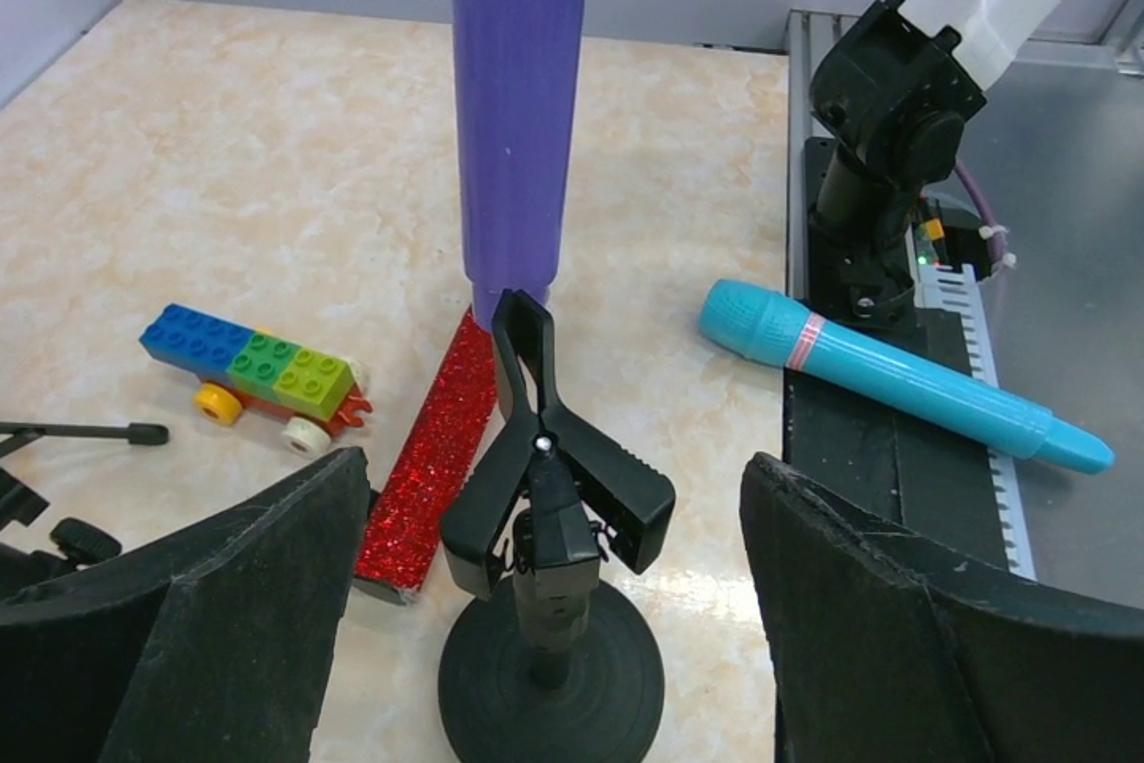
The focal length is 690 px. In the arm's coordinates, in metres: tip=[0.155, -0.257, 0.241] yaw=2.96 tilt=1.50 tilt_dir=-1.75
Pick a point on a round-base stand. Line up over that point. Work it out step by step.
Round-base stand: pixel (583, 722)
Going straight down, the gripper lands at: (547, 482)
Error right in the image ~ 0.005 m
Error up in the image ~ -0.012 m
Image right, in the arm's axes = (cos(yaw), sin(yaw)) = (cos(2.96), sin(2.96)) = (-0.984, 0.181)
Image up, in the arm's axes = (-sin(yaw), cos(yaw)) = (-0.181, -0.984)
Move = error right * image right + error up * image up = 0.005 * (-0.984, 0.181) + (-0.012) * (-0.181, -0.984) = (-0.003, 0.013) m
Goal = tip + move = (0.155, -0.257) + (-0.003, 0.013) = (0.152, -0.244) m
Distance to move = sqrt((-0.003)**2 + 0.013**2) = 0.013 m
Lined up before moving (within 0.02 m)? 0.013 < 0.02, so yes
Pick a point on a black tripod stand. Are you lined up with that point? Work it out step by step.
Black tripod stand: pixel (552, 684)
Going straight down, the gripper lands at: (547, 482)
Error right in the image ~ -0.010 m
Error up in the image ~ 0.003 m
Image right, in the arm's axes = (cos(yaw), sin(yaw)) = (cos(2.96), sin(2.96)) = (-0.984, 0.181)
Image up, in the arm's axes = (-sin(yaw), cos(yaw)) = (-0.181, -0.984)
Move = error right * image right + error up * image up = -0.010 * (-0.984, 0.181) + 0.003 * (-0.181, -0.984) = (0.009, -0.005) m
Goal = tip + move = (0.155, -0.257) + (0.009, -0.005) = (0.164, -0.262) m
Distance to move = sqrt(0.009**2 + (-0.005)**2) = 0.010 m
Lined up (within 0.02 m)? 0.010 < 0.02, so yes
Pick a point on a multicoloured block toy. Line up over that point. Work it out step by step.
Multicoloured block toy: pixel (266, 374)
Going straight down, the gripper lands at: (547, 482)
Error right in the image ~ -0.170 m
Error up in the image ~ 0.159 m
Image right, in the arm's axes = (cos(yaw), sin(yaw)) = (cos(2.96), sin(2.96)) = (-0.984, 0.181)
Image up, in the arm's axes = (-sin(yaw), cos(yaw)) = (-0.181, -0.984)
Move = error right * image right + error up * image up = -0.170 * (-0.984, 0.181) + 0.159 * (-0.181, -0.984) = (0.139, -0.187) m
Goal = tip + move = (0.155, -0.257) + (0.139, -0.187) = (0.294, -0.444) m
Distance to move = sqrt(0.139**2 + (-0.187)**2) = 0.233 m
Lined up before moving (within 0.02 m)? 0.233 >= 0.02, so no
